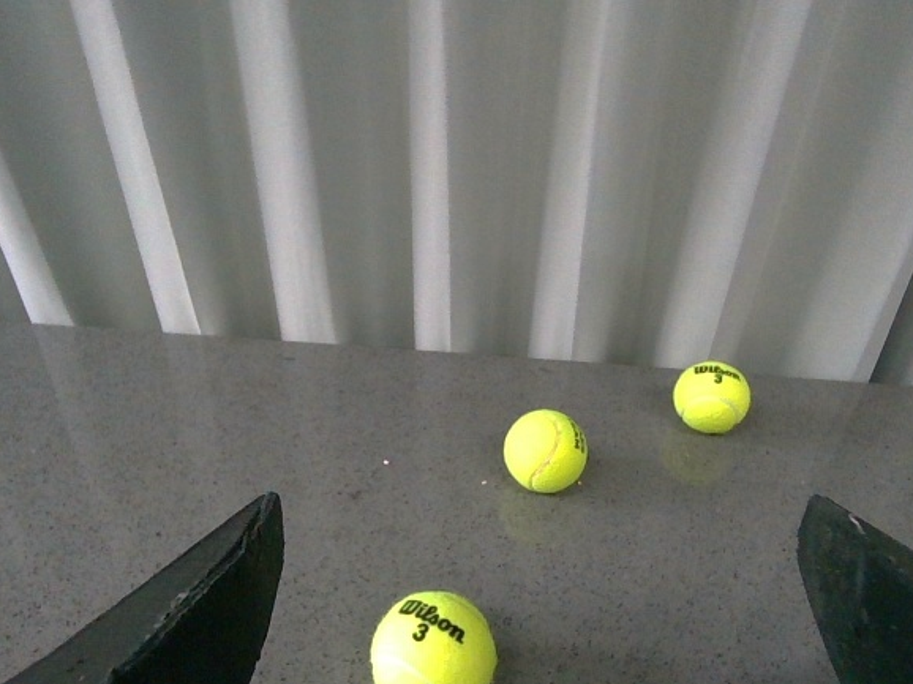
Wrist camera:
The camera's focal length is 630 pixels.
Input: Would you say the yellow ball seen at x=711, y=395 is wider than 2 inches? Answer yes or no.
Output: yes
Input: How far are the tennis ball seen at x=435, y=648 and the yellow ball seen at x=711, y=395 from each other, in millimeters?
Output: 368 millimeters
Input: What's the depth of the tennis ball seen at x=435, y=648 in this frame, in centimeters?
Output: 32.3 centimeters
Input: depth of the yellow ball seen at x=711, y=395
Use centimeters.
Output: 57.6 centimeters
